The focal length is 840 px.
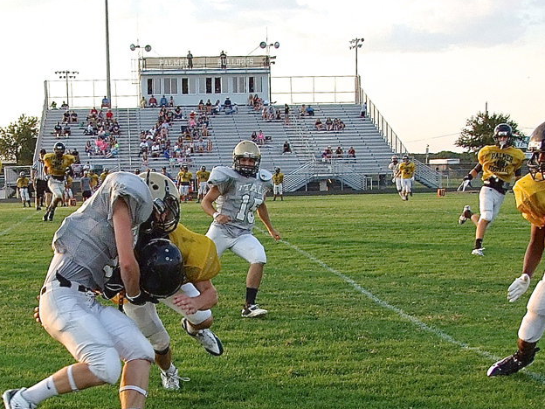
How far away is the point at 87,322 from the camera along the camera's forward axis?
420 centimetres

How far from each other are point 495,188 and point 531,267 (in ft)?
24.7

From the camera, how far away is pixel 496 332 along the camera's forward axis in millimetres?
6835

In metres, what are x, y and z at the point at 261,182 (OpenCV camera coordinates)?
(-0.11, -0.22, 8.30)

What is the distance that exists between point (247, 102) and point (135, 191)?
5116 centimetres

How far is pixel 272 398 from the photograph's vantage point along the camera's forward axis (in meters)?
5.04

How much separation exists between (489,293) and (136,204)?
562 centimetres

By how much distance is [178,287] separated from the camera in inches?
170

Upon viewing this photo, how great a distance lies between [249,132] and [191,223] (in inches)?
1217

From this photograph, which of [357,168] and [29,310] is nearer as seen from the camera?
[29,310]

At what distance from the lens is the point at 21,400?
421 cm

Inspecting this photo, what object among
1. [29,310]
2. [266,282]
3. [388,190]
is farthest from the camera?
[388,190]

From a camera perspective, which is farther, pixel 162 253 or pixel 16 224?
pixel 16 224

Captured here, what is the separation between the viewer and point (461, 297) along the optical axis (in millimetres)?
8557

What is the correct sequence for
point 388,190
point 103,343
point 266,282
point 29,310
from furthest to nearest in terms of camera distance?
point 388,190, point 266,282, point 29,310, point 103,343

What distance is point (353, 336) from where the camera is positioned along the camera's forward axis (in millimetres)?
6827

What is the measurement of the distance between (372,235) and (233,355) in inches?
374

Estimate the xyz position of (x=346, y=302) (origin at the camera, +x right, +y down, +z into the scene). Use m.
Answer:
(0.75, 0.99, 8.41)

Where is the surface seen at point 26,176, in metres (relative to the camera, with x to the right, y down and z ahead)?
(-9.85, -1.13, 33.69)

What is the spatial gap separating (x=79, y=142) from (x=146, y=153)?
17.9ft

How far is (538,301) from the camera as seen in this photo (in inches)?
204

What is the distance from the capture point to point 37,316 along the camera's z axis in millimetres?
4466

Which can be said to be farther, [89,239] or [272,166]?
[272,166]
